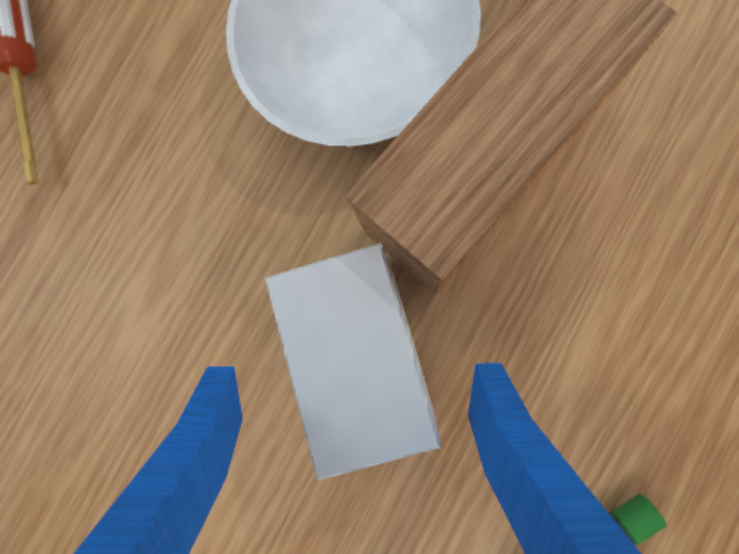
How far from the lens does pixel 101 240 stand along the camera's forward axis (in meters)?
0.215

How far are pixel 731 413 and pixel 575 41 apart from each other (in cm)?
14.9

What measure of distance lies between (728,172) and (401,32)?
144 mm

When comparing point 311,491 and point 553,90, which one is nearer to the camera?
point 553,90

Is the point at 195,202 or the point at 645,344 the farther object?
the point at 195,202

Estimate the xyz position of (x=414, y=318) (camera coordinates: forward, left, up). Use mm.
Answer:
(196, -19, -17)

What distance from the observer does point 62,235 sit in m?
0.217

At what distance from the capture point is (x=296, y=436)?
196 millimetres

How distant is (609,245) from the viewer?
0.191 meters

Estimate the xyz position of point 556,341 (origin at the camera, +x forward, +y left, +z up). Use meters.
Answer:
(0.190, -0.074, -0.026)

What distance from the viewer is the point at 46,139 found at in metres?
0.223

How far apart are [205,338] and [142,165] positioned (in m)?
0.085

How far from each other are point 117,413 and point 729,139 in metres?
0.277

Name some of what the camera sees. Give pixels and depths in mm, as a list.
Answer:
- box [352, 362]: 150 mm
- block [498, 127]: 139 mm
- bowl [347, 62]: 207 mm
- screwdriver [18, 65]: 216 mm

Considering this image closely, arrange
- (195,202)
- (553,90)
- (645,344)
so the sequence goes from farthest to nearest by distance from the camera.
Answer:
(195,202) → (645,344) → (553,90)

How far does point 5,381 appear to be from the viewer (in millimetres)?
212

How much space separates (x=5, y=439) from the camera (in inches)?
8.25

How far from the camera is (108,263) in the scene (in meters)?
0.213
